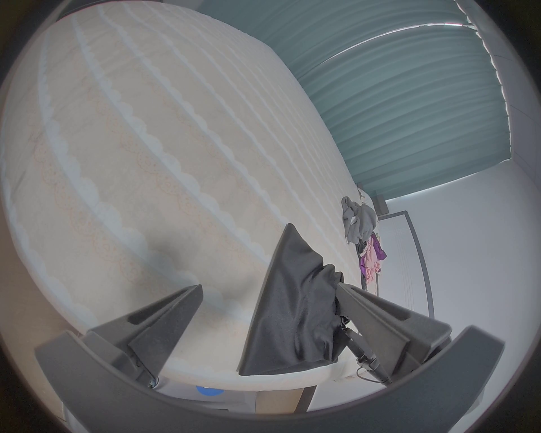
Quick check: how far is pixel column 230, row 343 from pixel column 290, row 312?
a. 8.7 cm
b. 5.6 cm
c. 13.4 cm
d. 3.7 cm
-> a
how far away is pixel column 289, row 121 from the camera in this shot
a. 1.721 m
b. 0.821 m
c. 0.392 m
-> c
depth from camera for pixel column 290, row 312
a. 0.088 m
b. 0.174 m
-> b
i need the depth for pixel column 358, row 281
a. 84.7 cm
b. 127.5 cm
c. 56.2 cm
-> c
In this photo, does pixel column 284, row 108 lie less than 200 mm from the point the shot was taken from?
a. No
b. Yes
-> a
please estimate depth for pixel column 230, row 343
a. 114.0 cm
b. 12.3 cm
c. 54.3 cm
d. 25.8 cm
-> b
